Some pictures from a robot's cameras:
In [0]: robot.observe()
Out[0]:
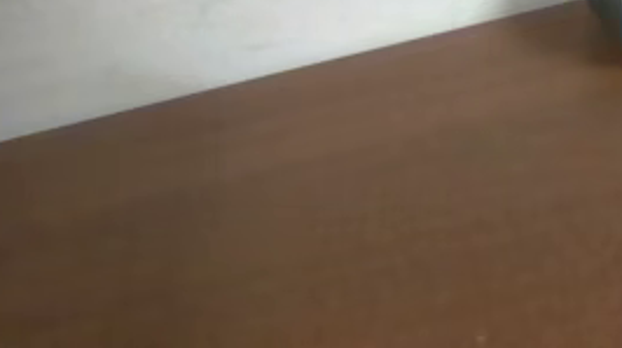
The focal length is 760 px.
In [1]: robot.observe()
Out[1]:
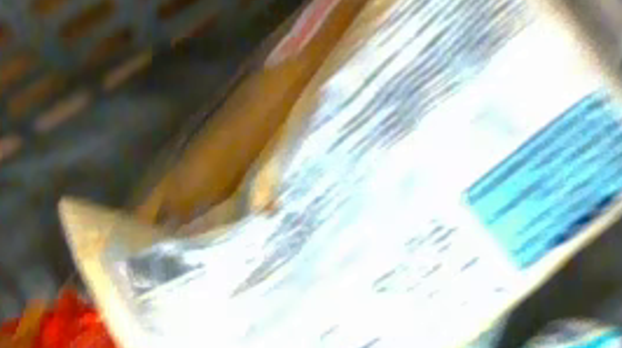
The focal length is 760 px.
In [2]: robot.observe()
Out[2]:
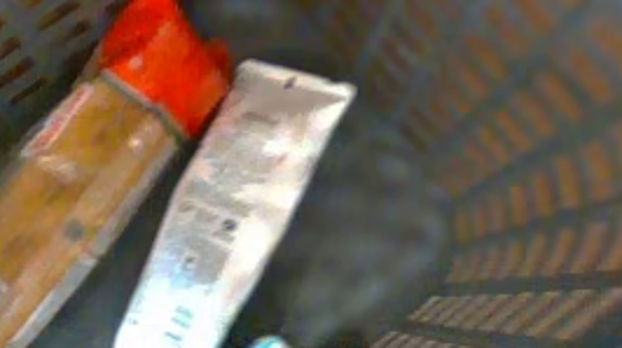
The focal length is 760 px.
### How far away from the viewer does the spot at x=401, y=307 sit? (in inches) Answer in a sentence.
Measured from the camera, the spot at x=401, y=307 is 17 in away.

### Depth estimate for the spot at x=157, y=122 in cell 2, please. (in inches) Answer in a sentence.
The spot at x=157, y=122 in cell 2 lies at roughly 16 in from the camera.

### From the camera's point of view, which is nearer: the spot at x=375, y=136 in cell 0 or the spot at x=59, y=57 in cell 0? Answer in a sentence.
Of the spot at x=375, y=136 in cell 0 and the spot at x=59, y=57 in cell 0, the one in front from the camera's view is the spot at x=375, y=136 in cell 0.

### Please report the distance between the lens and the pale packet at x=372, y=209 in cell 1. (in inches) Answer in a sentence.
The picture puts the pale packet at x=372, y=209 in cell 1 at a depth of 10 in.

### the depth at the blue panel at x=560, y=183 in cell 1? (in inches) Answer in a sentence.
Relative to the camera, the blue panel at x=560, y=183 in cell 1 sits at a depth of 10 in.

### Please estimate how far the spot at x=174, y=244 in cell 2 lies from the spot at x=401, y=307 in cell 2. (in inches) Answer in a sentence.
The distance from the spot at x=174, y=244 in cell 2 to the spot at x=401, y=307 in cell 2 is 5 in.

